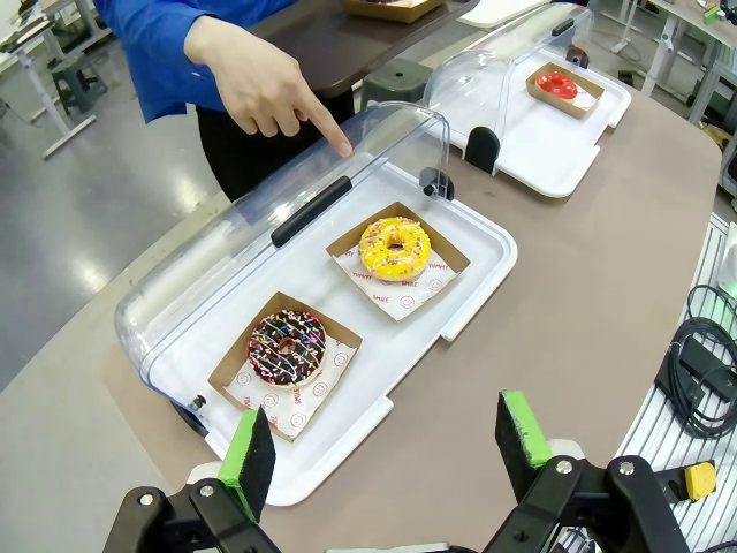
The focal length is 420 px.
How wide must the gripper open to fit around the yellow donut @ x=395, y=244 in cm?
9.0 cm.
